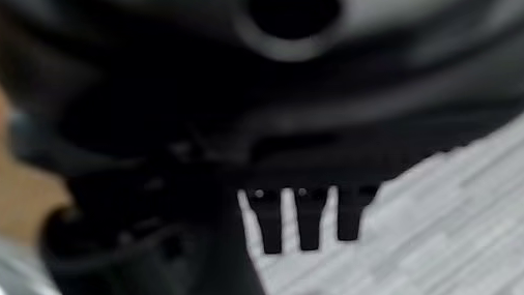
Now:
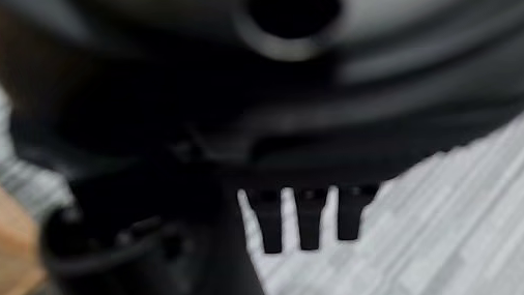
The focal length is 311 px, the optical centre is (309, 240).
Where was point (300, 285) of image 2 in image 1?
[338, 286]
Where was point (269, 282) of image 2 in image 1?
[309, 277]
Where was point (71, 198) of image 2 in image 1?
on the gripper
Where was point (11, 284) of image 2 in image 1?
hidden
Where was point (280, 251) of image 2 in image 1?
on the gripper
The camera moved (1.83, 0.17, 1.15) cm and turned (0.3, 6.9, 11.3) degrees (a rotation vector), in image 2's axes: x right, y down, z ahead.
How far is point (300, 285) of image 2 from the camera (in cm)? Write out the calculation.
Match in image 1: (338, 286)
Lens distortion: small
With the camera's turn undone = (338, 286) rotated by (-0.3, -6.9, -11.3) degrees = (309, 285)
Parallax in x = 309 - 300 = 9 px, too small to triangulate
Estimated depth ~ 63.5 cm
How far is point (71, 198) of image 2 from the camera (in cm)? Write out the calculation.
Match in image 1: it moves with the camera, so can't triangulate
Estimated depth ~ 6.7 cm
